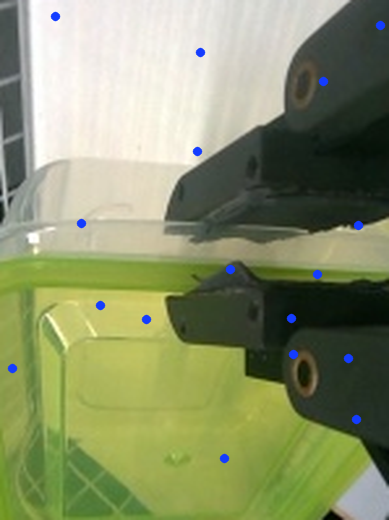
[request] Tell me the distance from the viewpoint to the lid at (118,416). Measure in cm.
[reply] 18.8
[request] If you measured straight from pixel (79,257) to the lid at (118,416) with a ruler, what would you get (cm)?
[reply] 10.6
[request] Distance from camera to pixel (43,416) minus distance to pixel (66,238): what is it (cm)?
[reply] 8.3
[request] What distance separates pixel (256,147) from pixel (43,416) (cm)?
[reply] 13.7
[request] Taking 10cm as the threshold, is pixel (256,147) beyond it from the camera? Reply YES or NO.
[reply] NO
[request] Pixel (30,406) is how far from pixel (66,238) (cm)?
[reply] 9.9
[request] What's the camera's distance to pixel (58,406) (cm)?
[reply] 18.1
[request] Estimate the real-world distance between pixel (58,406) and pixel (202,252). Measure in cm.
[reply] 10.6
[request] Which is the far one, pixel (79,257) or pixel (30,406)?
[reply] pixel (30,406)
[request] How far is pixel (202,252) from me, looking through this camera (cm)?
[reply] 9.8
